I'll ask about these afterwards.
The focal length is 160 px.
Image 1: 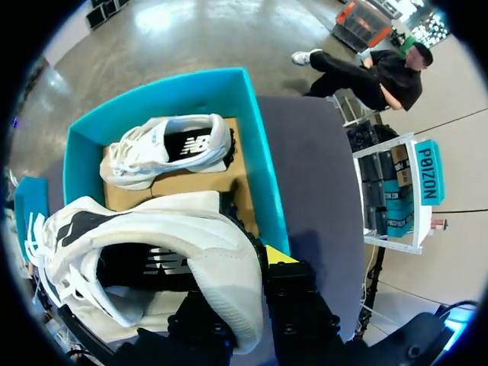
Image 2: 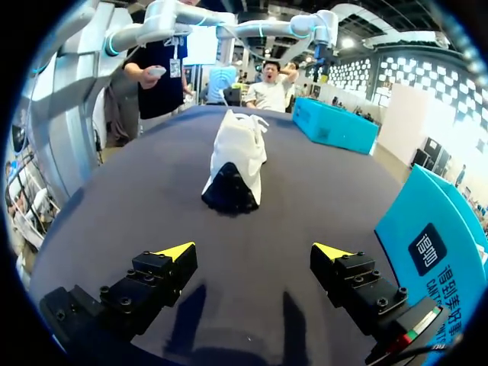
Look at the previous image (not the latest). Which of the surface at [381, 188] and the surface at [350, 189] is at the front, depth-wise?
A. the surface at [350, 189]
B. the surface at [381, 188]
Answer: A
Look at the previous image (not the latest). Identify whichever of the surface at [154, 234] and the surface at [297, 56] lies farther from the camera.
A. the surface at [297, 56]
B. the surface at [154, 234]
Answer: A
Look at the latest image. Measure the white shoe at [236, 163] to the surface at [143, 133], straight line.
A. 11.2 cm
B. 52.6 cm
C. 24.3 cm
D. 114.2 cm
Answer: B
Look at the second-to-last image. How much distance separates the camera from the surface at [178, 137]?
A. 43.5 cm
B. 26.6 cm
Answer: B
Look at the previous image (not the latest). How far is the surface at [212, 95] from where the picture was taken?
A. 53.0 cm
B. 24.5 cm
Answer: B
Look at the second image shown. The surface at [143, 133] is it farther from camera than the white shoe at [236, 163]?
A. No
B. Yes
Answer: B
